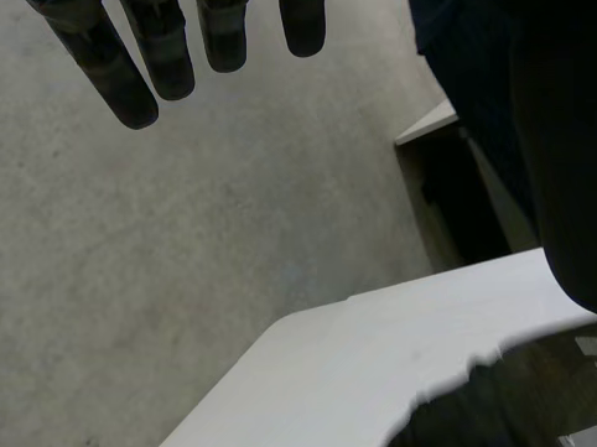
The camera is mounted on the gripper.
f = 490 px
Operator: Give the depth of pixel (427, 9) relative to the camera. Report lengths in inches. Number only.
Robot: 40.6
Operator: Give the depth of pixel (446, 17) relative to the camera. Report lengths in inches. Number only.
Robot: 39.5
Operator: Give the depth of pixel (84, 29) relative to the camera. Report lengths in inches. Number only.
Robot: 5.7
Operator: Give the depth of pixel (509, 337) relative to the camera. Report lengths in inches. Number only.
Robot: 20.3
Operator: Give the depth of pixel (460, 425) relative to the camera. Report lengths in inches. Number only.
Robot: 12.8
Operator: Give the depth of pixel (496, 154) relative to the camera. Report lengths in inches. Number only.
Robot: 42.1
